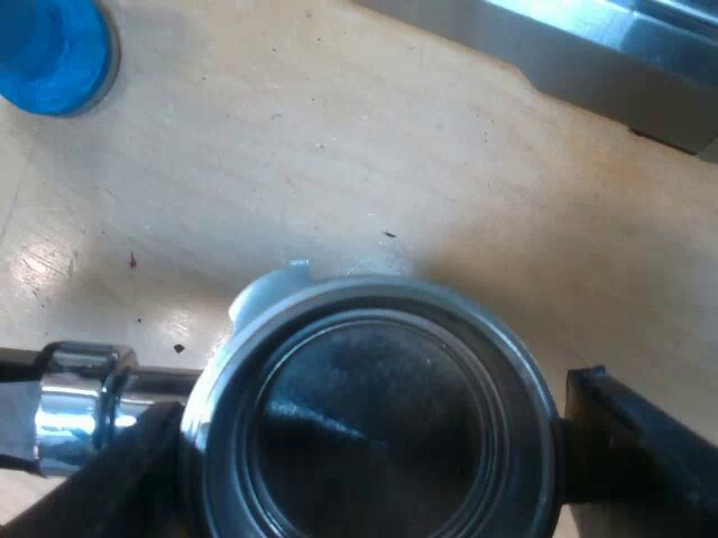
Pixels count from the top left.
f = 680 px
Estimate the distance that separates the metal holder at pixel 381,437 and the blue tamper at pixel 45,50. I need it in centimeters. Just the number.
20.8
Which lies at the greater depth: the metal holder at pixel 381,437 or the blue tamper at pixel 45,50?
blue tamper
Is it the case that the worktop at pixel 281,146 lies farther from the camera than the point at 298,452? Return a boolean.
True
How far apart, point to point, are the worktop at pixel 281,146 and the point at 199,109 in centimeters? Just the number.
3.6
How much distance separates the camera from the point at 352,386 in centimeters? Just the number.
11.5
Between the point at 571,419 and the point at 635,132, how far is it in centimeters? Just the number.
16.2
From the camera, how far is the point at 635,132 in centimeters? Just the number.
24.2
